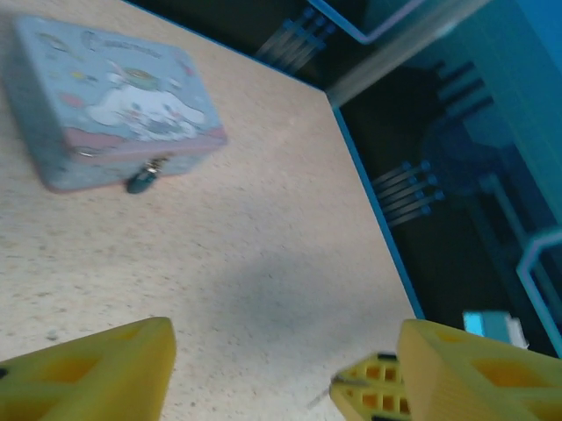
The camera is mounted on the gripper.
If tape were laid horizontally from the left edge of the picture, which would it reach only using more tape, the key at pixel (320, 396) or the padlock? The key
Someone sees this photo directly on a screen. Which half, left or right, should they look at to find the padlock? Left
